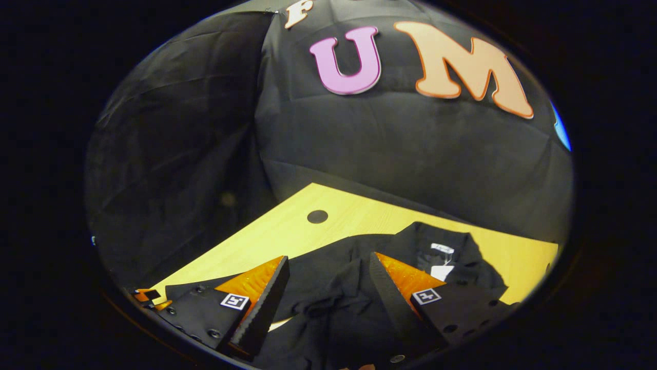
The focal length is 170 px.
Which of point 417,309 and point 210,271 is at the greater distance from the camera? Answer: point 210,271
How far back from the lens is point 373,153? In meters, please. Leave out the unit. Answer: 0.475
Which object has the greater depth, point 251,133 or point 203,145? Answer: point 251,133
Which object has the greater depth, point 380,172 or point 439,241? Answer: point 380,172
